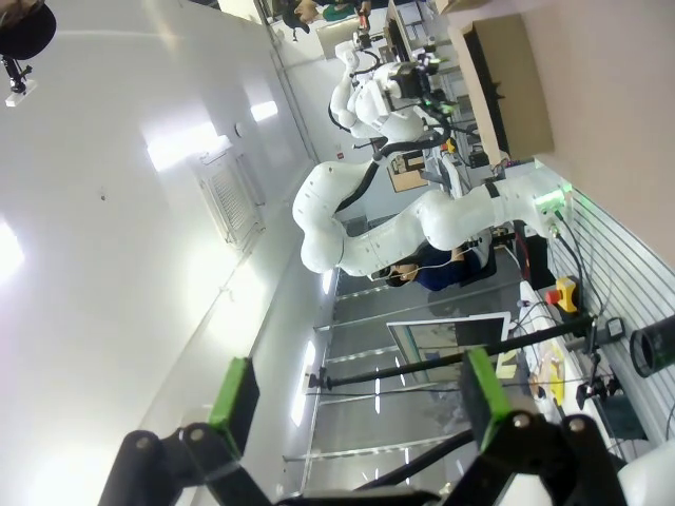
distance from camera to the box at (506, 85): 1.8 ft
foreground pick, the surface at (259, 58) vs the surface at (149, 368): The surface at (149, 368)
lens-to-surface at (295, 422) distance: 9.9 ft
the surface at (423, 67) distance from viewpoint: 2.2 ft
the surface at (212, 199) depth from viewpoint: 9.2 ft
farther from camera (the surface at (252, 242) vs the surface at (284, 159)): The surface at (284, 159)
